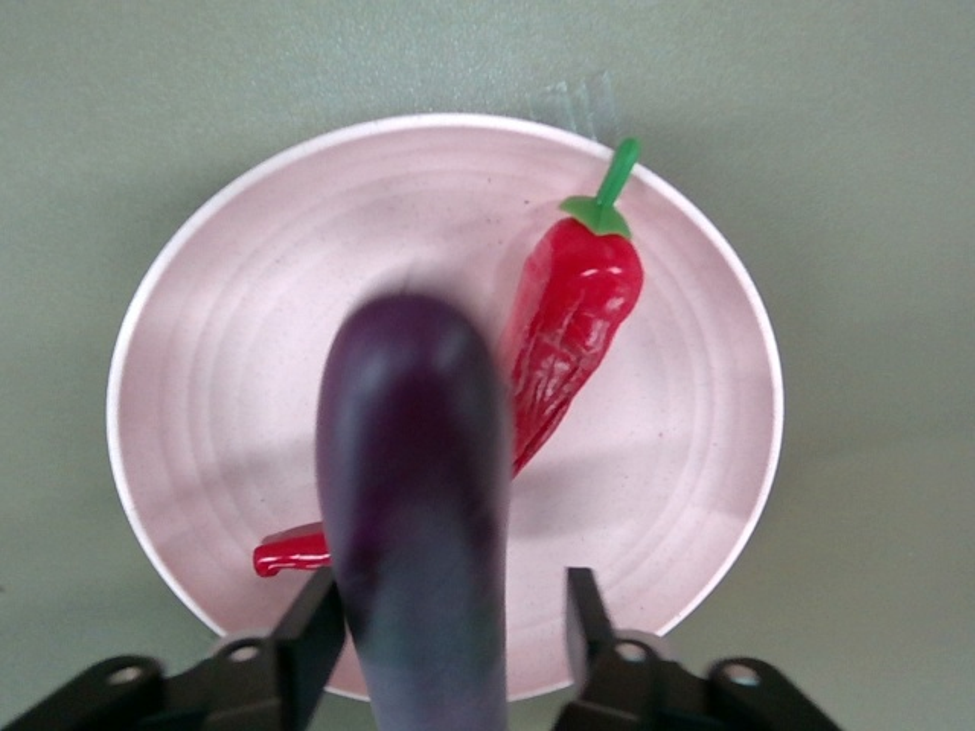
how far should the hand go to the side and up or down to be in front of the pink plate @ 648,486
It needs 6.4 centimetres right and 1.9 centimetres up.
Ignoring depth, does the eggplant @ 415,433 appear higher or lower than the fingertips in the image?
The eggplant @ 415,433 is higher in the image.
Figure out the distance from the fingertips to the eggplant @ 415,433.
Around 7.0 centimetres to the eggplant.
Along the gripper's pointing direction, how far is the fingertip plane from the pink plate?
Estimated 4.2 centimetres.
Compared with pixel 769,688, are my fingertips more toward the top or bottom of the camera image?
The fingertips are closer to the top edge than pixel 769,688.
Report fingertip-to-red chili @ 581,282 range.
About 9.2 centimetres.
